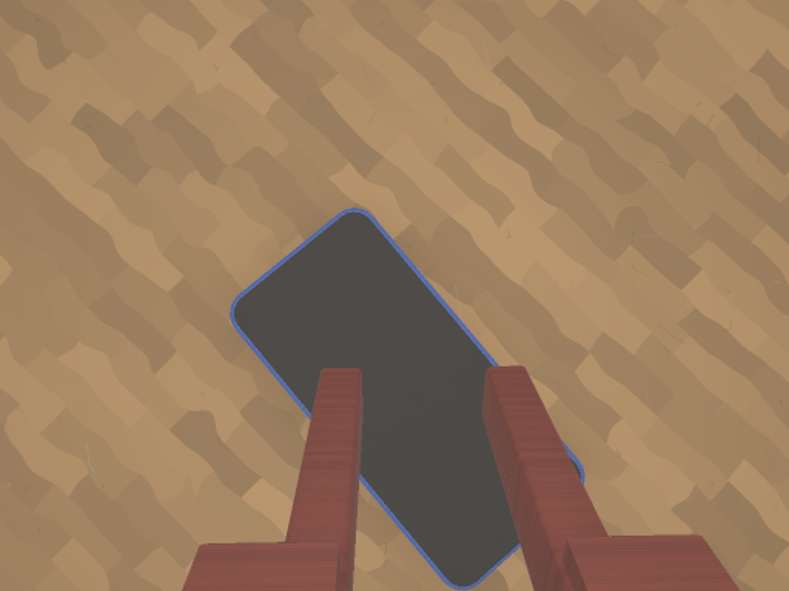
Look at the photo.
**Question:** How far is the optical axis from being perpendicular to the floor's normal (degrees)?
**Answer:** 86

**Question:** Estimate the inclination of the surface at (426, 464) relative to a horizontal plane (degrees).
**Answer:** 0

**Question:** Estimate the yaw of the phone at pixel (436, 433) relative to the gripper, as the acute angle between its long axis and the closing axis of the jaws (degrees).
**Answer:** 51

